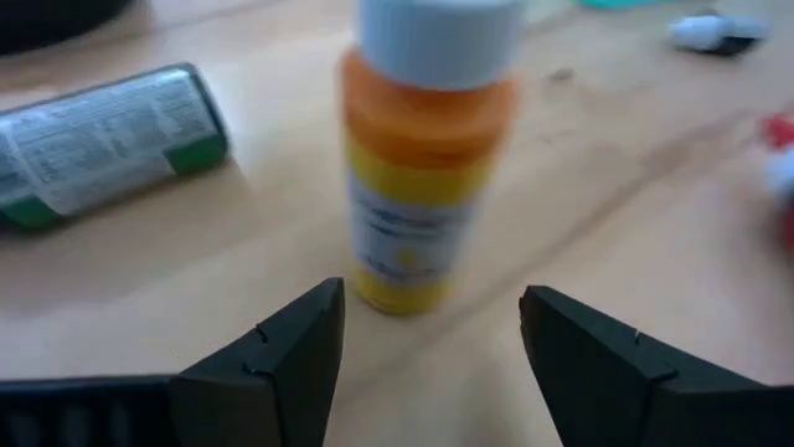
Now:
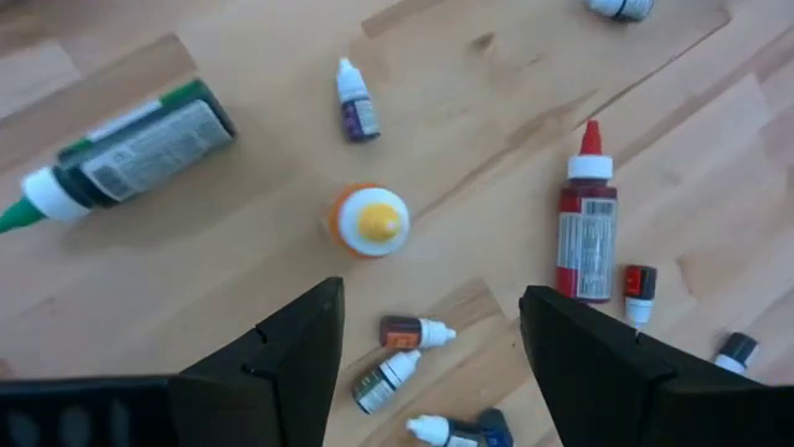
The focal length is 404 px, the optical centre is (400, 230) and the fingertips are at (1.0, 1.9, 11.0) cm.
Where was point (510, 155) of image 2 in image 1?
[654, 181]
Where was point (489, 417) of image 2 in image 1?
out of view
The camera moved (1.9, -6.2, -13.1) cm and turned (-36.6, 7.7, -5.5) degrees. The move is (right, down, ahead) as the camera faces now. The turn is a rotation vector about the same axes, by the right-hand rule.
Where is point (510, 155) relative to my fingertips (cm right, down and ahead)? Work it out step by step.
In image 1: (654, 181)
Lens distortion: small
Without the rotation = (654, 181) rotated by (36.6, -7.7, 5.5) degrees = (666, -98)
Shift in y = -98 - 155 = -253 px
Pixels from centre = -98 - 230 = -328 px
Depth = (focal length * move down - pixels from centre * move ahead) / shift = (404 * (-6.2) - (-328) * (-13.1)) / (-253) = (-2504.8 - 4296.8) / (-253) = -6801.6 / (-253) = 26.9 cm
Right of the camera = (x - centre x) * depth / focal length = (510 - 400) * 26.9 / 404 = 7.3 cm
Down from the camera = (y - centre y) * depth / focal length = (155 - 230) * 26.9 / 404 = -5.0 cm
Offset = (right, down, depth) - fingertips = (7.3, -5.0, 26.9) - (1.0, 1.9, 11.0) = (6.3, -6.9, 15.9) cm
Would closing now pinch that exact spot? no
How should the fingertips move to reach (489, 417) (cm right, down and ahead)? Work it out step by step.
In image 1: out of view, so can't triangulate
Depth: about 27.0 cm
Right of the camera = (x - centre x) * depth / focal length = (489 - 400) * 27.0 / 404 = 5.9 cm
Down from the camera = (y - centre y) * depth / focal length = (417 - 230) * 27.0 / 404 = 12.5 cm
Offset = (right, down, depth) - fingertips = (5.9, 12.5, 27.0) - (1.0, 1.9, 11.0) = (4.9, 10.6, 16.0) cm
Would closing now pinch that exact spot? no
